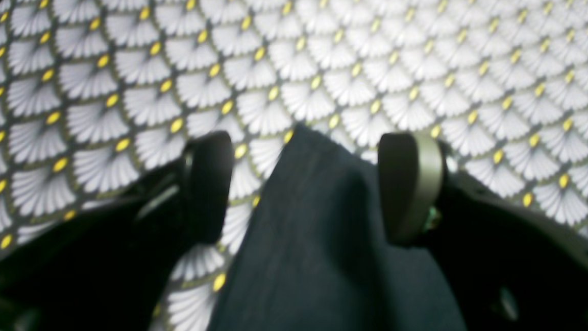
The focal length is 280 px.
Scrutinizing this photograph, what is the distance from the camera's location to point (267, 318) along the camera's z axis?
0.124m

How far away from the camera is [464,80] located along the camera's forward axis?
17.6 cm

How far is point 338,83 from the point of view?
17.2 centimetres

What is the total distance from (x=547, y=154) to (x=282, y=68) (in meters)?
0.170

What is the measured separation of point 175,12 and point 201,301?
6.94 inches

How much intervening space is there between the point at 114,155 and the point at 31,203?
42 mm

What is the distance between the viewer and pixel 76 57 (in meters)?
0.170

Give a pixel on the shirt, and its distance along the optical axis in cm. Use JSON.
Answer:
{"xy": [312, 265], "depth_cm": 13.3}

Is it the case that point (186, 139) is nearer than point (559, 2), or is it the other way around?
point (186, 139)

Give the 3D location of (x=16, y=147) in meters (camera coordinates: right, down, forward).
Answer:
(-0.144, -0.009, 0.149)

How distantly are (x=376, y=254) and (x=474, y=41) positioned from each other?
0.167 m

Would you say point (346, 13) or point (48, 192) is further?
point (346, 13)

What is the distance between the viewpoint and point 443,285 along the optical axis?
130 millimetres

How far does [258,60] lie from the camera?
175mm

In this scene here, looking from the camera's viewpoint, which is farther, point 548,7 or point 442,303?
point 548,7

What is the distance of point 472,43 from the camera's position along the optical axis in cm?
18.7

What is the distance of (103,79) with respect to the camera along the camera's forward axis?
16.6 cm

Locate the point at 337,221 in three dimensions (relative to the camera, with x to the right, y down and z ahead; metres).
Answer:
(0.022, 0.028, 0.140)
